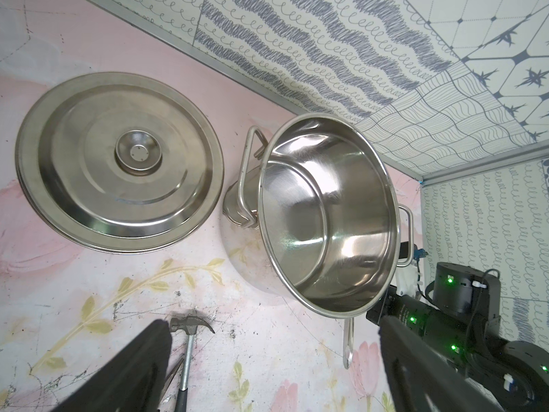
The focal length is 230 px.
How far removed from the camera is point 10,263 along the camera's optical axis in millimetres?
271

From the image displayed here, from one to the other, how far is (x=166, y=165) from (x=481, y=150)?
79.4 cm

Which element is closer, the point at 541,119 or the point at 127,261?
the point at 127,261

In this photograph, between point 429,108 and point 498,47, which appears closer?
point 498,47

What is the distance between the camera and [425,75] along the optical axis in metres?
0.44

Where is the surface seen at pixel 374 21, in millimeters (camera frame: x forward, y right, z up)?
(364, 161, 277)

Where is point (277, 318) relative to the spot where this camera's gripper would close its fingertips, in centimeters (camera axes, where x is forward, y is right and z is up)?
(33.1, 0.5, -14.4)

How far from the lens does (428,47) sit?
39.0cm

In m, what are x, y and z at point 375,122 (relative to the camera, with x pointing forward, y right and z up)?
(0.583, 0.256, 0.199)

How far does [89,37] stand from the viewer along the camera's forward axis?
13.79 inches

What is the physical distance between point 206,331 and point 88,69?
0.41m

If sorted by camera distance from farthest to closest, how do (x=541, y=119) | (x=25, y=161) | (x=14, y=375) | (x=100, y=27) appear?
(x=541, y=119) > (x=100, y=27) > (x=25, y=161) > (x=14, y=375)

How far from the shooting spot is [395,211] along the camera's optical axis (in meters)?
0.38

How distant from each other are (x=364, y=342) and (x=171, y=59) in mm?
667

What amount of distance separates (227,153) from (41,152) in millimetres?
255

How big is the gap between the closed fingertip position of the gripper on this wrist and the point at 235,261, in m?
0.30

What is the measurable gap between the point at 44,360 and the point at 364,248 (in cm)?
46.4

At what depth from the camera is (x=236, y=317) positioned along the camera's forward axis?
391 mm

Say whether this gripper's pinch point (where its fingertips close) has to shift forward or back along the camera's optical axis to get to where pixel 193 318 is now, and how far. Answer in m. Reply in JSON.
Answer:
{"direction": "forward", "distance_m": 0.252}

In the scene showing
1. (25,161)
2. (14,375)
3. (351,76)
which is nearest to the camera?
(14,375)

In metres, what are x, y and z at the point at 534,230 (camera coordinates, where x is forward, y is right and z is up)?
(0.563, 0.633, -0.057)

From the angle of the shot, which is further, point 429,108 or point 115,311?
point 429,108

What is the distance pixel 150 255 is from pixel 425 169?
83.0cm

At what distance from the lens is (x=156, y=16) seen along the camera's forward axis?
0.41 m

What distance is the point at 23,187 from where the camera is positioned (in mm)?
286

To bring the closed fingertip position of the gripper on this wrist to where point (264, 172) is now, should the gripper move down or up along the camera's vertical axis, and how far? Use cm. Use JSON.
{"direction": "up", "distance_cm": 8.5}

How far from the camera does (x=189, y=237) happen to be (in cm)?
37.5
